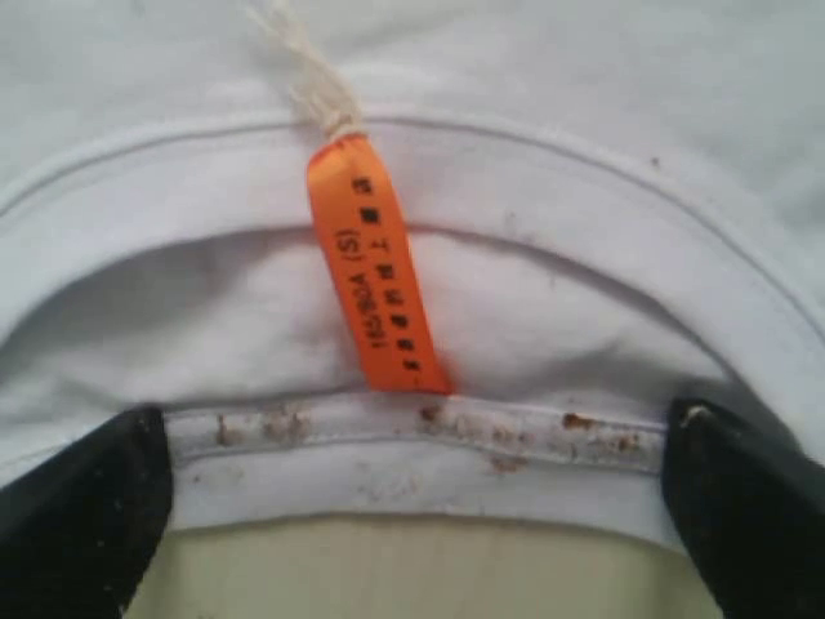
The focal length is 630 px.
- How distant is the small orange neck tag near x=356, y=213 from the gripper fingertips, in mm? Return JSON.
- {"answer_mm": 46}
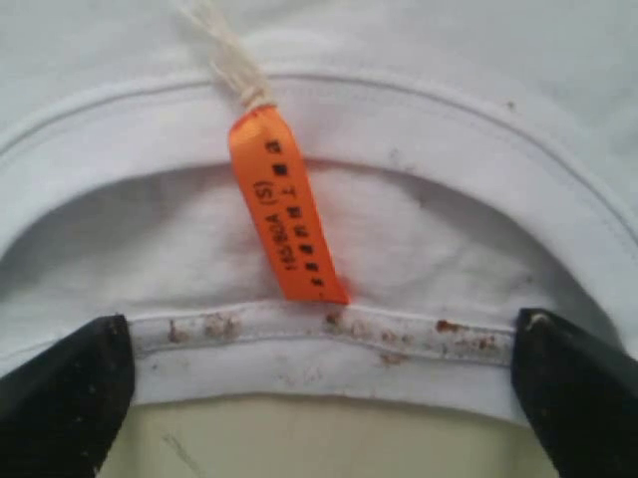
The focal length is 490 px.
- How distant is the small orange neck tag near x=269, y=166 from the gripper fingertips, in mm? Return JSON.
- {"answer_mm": 47}
